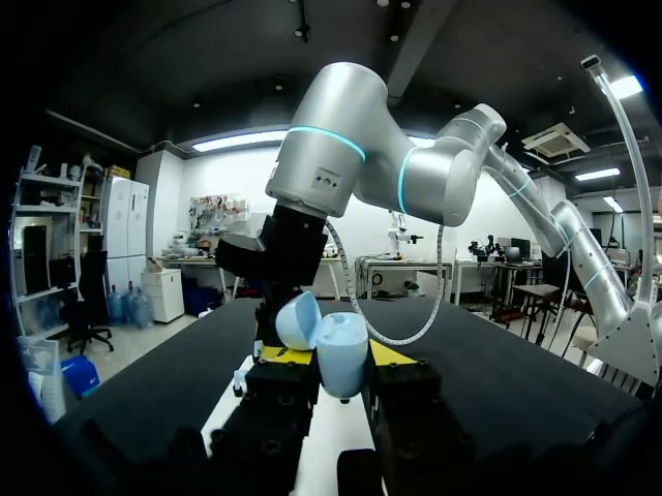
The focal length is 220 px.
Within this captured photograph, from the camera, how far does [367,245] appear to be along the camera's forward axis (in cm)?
308.3

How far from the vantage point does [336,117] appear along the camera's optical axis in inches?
7.22

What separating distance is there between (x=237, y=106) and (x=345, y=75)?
3.43 meters

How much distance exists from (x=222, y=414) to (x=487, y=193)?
428.0cm

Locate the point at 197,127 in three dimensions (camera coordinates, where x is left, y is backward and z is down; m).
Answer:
(2.360, -2.359, -2.100)

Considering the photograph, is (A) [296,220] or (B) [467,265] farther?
(B) [467,265]

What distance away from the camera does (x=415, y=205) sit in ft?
0.79

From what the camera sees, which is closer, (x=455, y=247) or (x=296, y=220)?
(x=296, y=220)

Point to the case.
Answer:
[341, 357]

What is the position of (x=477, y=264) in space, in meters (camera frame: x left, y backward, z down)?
(-1.773, -2.580, 0.051)

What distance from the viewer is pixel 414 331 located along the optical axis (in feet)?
1.39

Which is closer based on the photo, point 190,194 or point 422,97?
point 422,97

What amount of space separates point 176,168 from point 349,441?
4301 millimetres

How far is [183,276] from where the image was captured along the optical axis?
2622 millimetres

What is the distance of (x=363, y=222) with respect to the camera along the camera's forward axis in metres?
3.08

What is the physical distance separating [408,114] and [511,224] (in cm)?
275.1

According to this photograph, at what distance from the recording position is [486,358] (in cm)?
27.7

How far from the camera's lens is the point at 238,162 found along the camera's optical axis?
116.15 inches
